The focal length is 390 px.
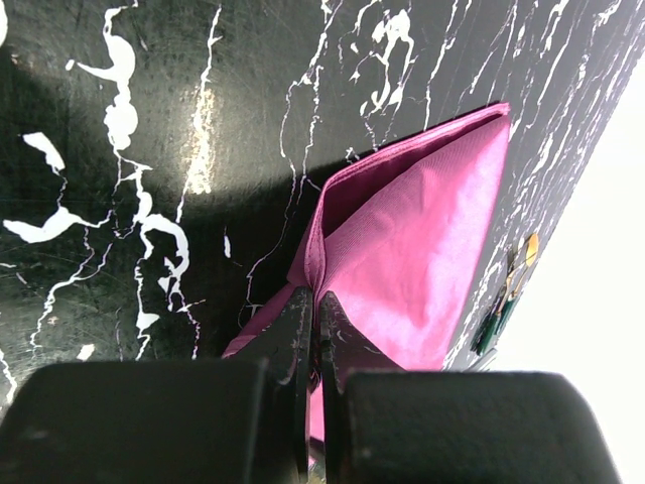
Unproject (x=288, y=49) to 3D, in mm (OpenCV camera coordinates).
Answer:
(-12, -67, 134)

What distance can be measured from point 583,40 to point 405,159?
0.262m

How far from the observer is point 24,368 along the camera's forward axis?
1.31 inches

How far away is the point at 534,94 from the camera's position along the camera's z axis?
316 millimetres

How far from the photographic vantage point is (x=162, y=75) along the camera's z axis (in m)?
0.109

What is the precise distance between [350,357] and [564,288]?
2.376ft

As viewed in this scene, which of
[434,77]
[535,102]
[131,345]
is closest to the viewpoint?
[131,345]

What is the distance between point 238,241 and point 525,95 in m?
0.268

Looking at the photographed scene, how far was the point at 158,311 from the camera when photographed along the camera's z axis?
0.144m

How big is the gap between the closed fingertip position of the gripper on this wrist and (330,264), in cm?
3.1

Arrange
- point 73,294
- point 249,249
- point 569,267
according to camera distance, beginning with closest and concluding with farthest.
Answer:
point 73,294, point 249,249, point 569,267

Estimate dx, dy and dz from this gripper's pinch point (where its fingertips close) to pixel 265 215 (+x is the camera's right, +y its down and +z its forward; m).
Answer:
(-0.022, -0.032, 0.012)

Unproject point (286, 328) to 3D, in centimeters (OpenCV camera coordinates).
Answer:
(-1.0, 2.2, 10.3)

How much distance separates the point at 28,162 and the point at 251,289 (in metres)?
0.098

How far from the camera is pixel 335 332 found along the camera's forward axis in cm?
10.5

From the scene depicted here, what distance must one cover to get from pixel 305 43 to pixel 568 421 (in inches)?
5.50

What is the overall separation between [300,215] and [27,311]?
10.5cm

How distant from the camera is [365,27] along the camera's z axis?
155 millimetres

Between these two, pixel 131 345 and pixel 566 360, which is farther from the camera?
pixel 566 360

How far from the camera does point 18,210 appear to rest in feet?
0.323

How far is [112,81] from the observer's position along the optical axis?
0.101 m

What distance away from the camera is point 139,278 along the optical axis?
0.132 meters

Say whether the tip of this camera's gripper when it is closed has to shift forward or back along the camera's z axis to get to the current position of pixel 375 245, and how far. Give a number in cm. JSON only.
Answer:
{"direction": "forward", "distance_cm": 5.6}

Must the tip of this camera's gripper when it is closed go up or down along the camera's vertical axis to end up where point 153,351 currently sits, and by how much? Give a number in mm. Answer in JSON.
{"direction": "down", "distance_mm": 21}

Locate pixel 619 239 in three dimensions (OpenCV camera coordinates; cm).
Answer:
(47.0, -1.0, 61.9)

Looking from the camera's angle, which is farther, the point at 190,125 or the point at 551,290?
the point at 551,290

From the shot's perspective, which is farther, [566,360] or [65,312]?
[566,360]
